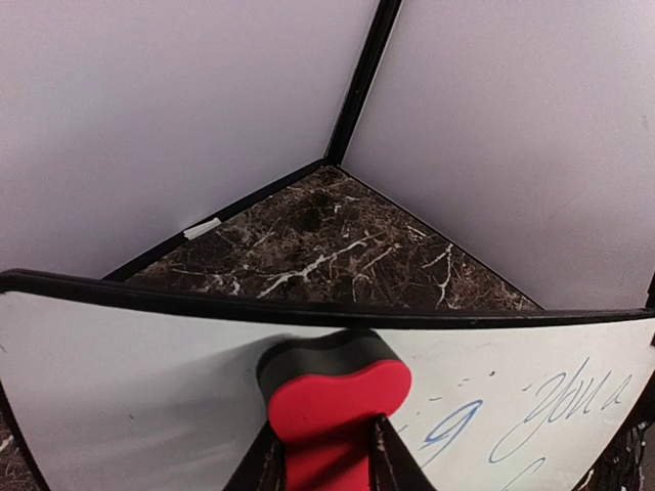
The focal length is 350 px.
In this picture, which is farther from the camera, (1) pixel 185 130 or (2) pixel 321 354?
(1) pixel 185 130

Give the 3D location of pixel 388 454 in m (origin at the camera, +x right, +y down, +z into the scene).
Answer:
(0.017, 0.049, 0.072)

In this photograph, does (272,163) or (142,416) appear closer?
(142,416)

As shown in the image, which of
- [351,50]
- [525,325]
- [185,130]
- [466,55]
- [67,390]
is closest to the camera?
[67,390]

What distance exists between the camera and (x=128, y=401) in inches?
3.64

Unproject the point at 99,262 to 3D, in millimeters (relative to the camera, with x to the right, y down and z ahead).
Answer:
(-275, 19, 384)

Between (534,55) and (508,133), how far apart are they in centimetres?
15.2

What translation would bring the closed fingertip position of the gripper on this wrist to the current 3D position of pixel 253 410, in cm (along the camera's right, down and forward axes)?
(-2.3, -0.1, 1.1)

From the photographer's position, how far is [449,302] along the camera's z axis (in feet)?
1.711

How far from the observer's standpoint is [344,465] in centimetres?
8.9

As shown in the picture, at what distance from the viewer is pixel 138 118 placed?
1.064ft

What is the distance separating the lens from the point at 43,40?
0.612 ft

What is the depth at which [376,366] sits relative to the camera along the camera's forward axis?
0.272 ft

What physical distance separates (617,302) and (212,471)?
2.524 ft

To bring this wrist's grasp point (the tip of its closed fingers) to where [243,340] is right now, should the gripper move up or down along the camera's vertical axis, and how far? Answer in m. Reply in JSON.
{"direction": "up", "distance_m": 0.028}

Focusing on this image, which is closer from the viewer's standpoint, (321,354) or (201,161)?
(321,354)

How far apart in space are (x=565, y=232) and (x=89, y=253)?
0.766m

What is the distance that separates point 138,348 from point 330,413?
0.056 metres

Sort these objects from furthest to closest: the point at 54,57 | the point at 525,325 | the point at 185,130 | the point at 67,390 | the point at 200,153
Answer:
the point at 200,153 → the point at 185,130 → the point at 54,57 → the point at 525,325 → the point at 67,390

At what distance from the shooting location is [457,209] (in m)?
0.673

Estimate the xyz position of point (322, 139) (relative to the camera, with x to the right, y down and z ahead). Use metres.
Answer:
(0.009, -0.225, 0.713)

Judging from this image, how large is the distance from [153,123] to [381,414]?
1.232 ft

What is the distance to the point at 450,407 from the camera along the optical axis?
0.401ft

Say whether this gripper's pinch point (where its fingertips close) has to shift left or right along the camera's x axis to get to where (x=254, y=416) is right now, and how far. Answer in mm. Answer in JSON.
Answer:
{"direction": "left", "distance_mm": 23}

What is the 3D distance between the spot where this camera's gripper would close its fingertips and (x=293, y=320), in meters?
0.035

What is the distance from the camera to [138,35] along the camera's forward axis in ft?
0.857

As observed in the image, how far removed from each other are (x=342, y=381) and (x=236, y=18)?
1.339 feet
